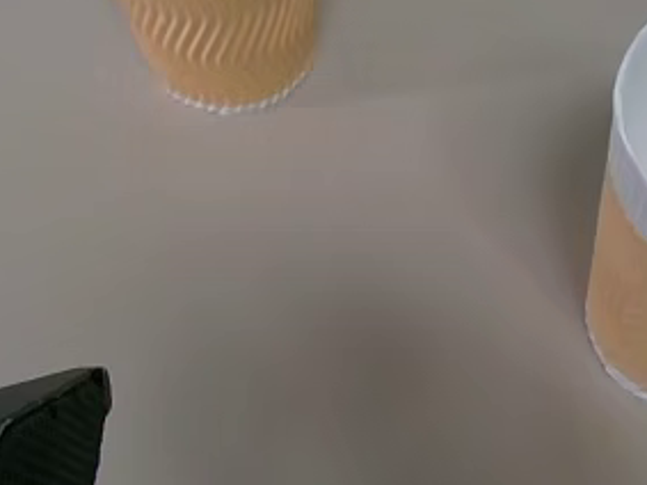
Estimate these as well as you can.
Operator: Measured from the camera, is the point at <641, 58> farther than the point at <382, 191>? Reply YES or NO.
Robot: NO.
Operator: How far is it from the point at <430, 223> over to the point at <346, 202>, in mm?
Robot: 26 millimetres.
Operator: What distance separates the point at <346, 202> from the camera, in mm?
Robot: 268 millimetres.
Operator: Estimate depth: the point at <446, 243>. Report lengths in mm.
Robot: 257 millimetres.
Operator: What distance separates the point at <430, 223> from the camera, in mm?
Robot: 261 millimetres.
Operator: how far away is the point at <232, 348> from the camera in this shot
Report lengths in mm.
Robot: 244 millimetres.
